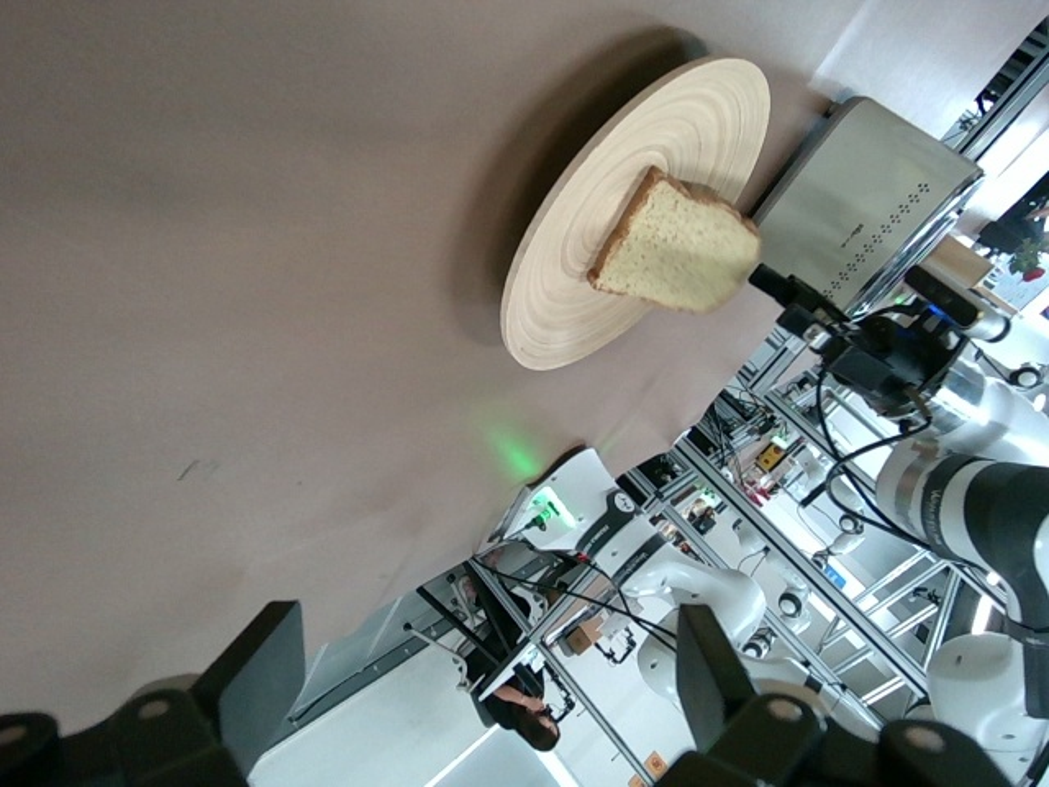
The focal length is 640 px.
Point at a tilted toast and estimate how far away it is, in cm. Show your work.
Location: (672, 246)
Endpoints: (657, 303), (703, 187)
Size in the image = √((703 - 657)² + (303 - 187)²) = 125 px
Actual size ≈ 12.4 cm
Depth = focal length × actual size / size in the image = 640 × 12.4 / 125 = 63.5 cm
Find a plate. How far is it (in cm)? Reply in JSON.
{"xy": [574, 295], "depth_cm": 59.4}
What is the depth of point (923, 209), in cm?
69.0
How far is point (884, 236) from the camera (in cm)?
71.7
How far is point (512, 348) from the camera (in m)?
0.531
